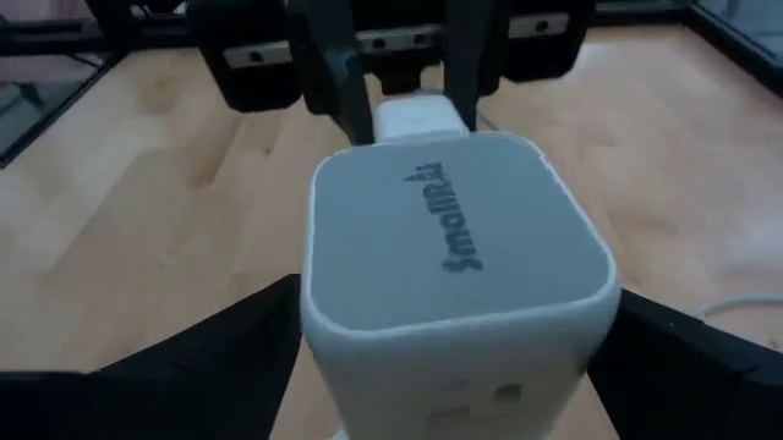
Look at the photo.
Straight-line range from the fingertips to the white power tower at (452, 232): 4 centimetres.
